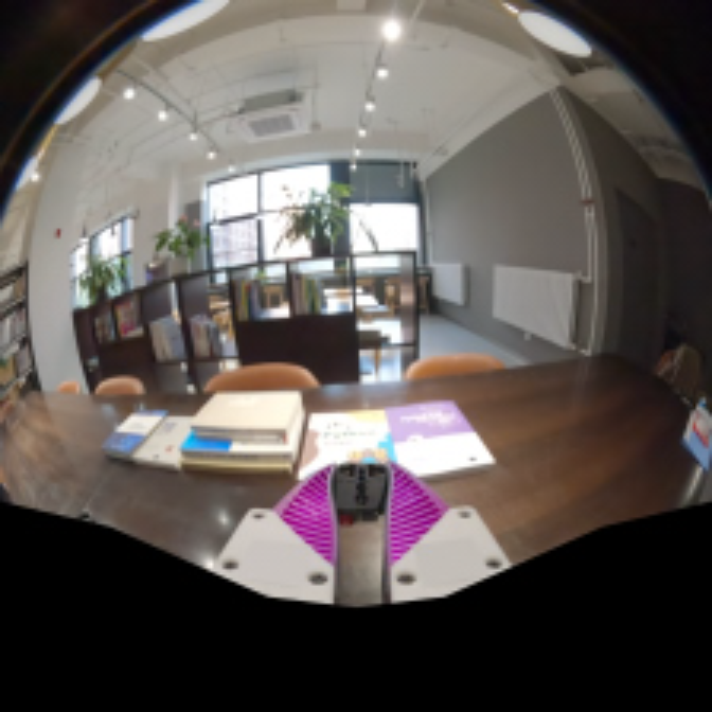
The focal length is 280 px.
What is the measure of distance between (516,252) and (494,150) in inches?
59.83

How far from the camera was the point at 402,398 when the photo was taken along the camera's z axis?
79.9cm

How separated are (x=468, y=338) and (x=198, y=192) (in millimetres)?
6738

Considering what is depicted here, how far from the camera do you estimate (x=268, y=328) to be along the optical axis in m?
1.671

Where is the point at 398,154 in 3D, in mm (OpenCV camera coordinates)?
(902, -4286, 4735)

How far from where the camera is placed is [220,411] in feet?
1.911

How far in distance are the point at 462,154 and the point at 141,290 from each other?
479.4 cm

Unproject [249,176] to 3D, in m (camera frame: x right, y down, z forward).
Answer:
(-2.489, -4.156, 5.119)

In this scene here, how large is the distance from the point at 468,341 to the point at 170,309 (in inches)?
161.63

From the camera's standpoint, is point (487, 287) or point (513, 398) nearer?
point (513, 398)

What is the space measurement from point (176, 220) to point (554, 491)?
23.853 feet

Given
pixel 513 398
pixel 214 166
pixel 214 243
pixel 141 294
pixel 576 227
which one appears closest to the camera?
pixel 513 398

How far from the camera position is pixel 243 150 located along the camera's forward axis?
4271 millimetres

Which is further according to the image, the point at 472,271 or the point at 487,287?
the point at 472,271

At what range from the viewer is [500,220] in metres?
3.031

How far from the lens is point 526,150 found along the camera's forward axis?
2.011m

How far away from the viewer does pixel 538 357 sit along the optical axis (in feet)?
8.975

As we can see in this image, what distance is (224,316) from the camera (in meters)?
3.813

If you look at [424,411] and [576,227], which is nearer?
[424,411]

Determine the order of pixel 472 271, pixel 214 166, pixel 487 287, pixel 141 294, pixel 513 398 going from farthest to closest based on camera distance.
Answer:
pixel 214 166, pixel 472 271, pixel 487 287, pixel 141 294, pixel 513 398

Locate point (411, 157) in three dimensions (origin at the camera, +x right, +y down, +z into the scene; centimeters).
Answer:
(120.0, -431.4, 484.3)

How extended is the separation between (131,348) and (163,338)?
36.9 centimetres

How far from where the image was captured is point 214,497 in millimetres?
432
